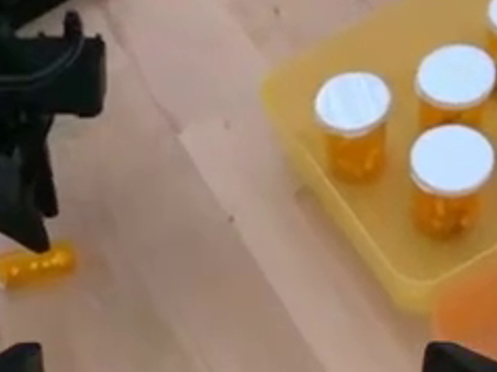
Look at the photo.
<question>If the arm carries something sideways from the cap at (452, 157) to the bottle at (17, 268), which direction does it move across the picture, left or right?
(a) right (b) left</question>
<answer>(b) left</answer>
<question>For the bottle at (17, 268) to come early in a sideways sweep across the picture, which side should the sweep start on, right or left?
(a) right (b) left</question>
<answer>(b) left</answer>
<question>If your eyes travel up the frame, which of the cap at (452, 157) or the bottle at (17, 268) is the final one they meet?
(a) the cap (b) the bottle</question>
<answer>(a) the cap</answer>
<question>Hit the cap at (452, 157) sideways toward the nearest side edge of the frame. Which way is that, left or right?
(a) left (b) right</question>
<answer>(b) right</answer>
